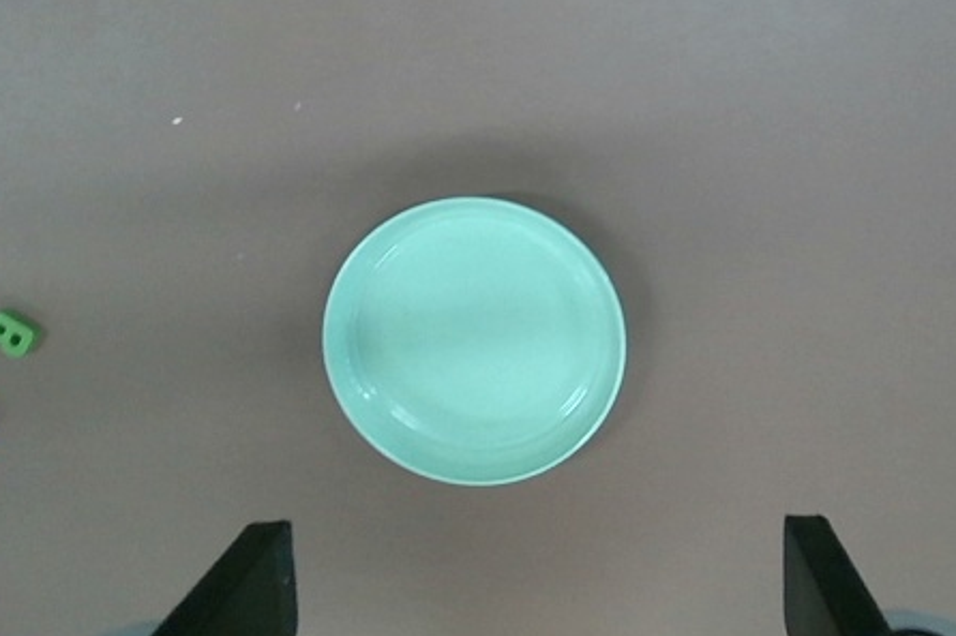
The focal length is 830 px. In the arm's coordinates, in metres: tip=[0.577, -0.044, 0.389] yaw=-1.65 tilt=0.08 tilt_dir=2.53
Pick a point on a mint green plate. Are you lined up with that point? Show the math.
Mint green plate: pixel (472, 322)
Going straight down, the gripper lands at: (596, 210)
Error right in the image ≈ -0.085 m
Error up in the image ≈ -0.076 m
Image right, in the arm's axes = (cos(yaw), sin(yaw)) = (cos(-1.65), sin(-1.65)) = (-0.079, -0.997)
Image up, in the arm's axes = (-sin(yaw), cos(yaw)) = (0.997, -0.079)
Move = error right × image right + error up × image up = -0.085 × (-0.079, -0.997) + (-0.076) × (0.997, -0.079) = (-0.069, 0.091) m
Target = tip + move = (0.577, -0.044) + (-0.069, 0.091) = (0.508, 0.047) m
Length of the move = √((-0.069)² + 0.091²) = 0.114 m
Lined up (within 0.02 m)? 0.114 ≥ 0.02, so no
